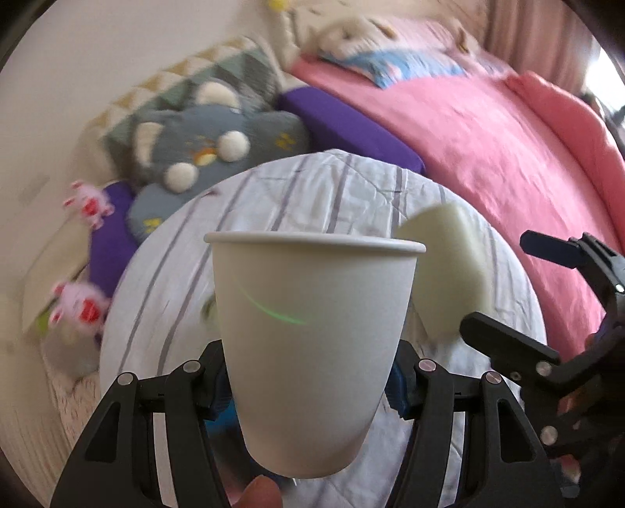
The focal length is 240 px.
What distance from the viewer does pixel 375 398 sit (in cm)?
7.4

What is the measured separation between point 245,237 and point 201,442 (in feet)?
0.185

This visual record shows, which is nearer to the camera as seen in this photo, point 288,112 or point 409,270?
point 409,270

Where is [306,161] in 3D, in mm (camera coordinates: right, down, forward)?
(-1, -130, 309)

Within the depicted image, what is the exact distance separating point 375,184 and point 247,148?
0.517 meters

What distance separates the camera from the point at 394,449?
0.151 metres

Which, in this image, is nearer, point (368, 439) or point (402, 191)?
point (368, 439)

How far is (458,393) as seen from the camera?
0.065 meters

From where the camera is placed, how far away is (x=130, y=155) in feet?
1.966

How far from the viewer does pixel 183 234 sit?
279mm

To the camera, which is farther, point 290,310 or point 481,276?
point 481,276

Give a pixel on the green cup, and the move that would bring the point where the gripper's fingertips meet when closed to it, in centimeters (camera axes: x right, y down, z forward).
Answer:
(449, 269), offset (10.7, -2.5, 2.7)

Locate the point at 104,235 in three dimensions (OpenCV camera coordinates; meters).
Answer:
(-0.575, -0.062, 0.503)

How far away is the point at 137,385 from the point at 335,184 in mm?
275

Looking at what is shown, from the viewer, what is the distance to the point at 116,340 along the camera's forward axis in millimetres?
222

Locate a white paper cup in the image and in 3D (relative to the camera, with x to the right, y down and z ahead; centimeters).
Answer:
(313, 352), at (0.2, 2.6, 6.2)

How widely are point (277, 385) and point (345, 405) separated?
0.023 metres

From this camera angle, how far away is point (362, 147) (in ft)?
1.689

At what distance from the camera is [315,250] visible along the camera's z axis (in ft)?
0.185
